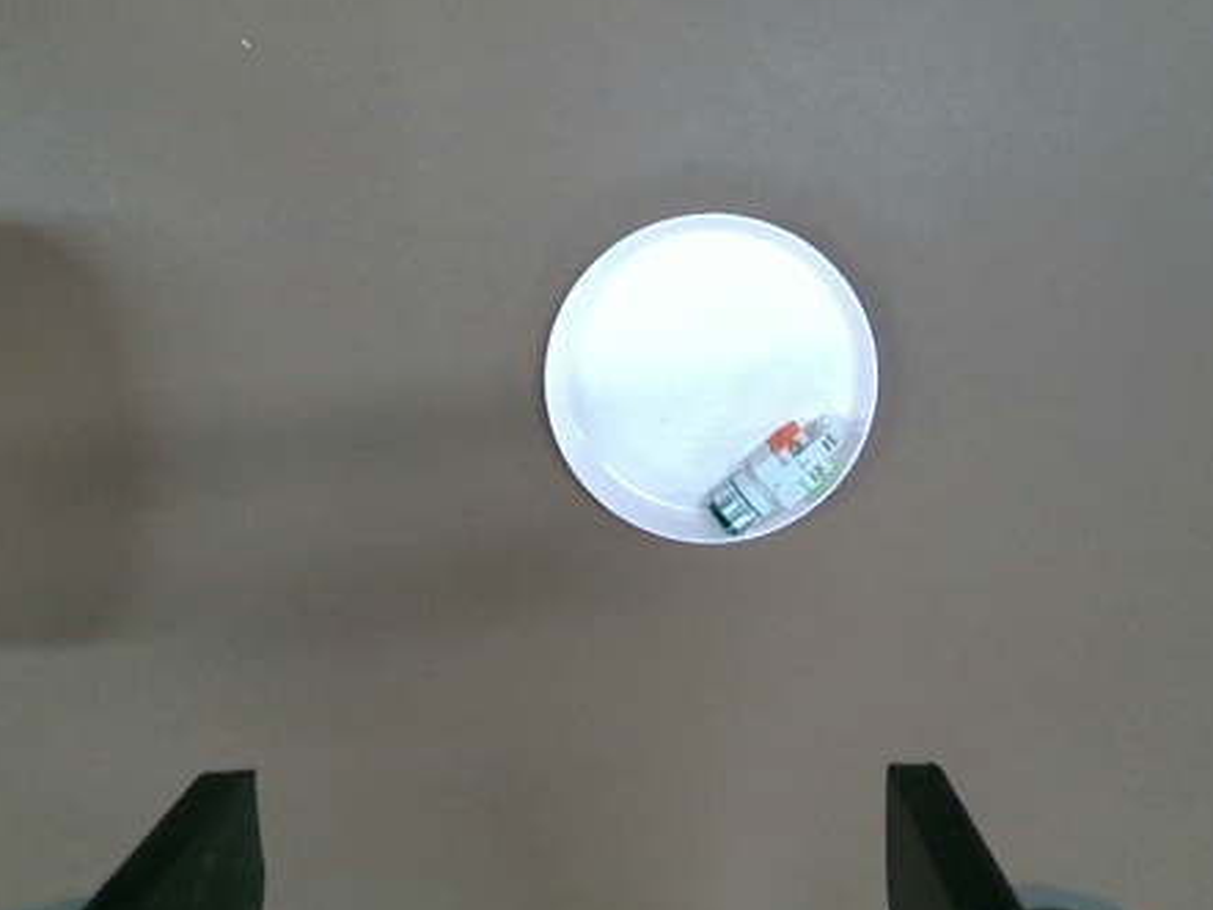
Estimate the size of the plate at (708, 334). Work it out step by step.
Real span ≈ 18.4 cm
Edges: (545, 379), (876, 379)
Span in the image = 876 - 545 = 331 px
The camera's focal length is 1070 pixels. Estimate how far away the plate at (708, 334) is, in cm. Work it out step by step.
Distance from the camera = focal length · real span / span in the image = 1070 · 18.4 / 331 = 59.5 cm
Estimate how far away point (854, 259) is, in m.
0.594
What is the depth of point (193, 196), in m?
0.596
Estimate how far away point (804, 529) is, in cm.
61.9
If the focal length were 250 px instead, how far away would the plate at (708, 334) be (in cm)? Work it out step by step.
Distance from the camera = focal length · real span / span in the image = 250 · 18.4 / 331 = 13.9 cm
